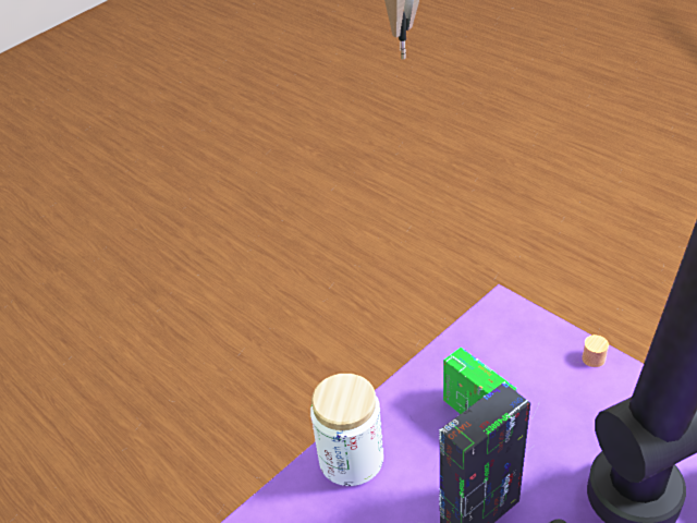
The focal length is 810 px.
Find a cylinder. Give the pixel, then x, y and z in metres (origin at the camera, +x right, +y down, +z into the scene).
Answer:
[595,351], at (0.307, 0.112, 0.996)

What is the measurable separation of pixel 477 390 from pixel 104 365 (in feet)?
5.530

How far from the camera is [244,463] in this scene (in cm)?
206.5

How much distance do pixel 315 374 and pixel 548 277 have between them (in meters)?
0.793

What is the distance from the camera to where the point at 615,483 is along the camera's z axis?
0.840m

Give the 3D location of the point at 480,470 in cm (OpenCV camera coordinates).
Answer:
(12.7, 20.0, 77.1)

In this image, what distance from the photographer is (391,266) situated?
2582mm

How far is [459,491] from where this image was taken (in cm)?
78.3

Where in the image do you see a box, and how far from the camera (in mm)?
(484,458), 762 mm

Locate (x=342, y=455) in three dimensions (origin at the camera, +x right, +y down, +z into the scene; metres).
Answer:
(-0.006, 0.210, 0.870)

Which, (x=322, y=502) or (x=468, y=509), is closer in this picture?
(x=468, y=509)

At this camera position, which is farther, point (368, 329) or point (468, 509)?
point (368, 329)

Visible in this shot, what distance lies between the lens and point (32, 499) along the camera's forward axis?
2.035 m

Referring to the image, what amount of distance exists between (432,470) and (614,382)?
0.260 meters

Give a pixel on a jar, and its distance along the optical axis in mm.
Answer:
(347, 429), 843 mm

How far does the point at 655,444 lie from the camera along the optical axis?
75.3 centimetres

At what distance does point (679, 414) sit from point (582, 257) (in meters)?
1.878

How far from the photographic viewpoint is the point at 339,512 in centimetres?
89.0

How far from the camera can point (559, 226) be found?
2666 mm
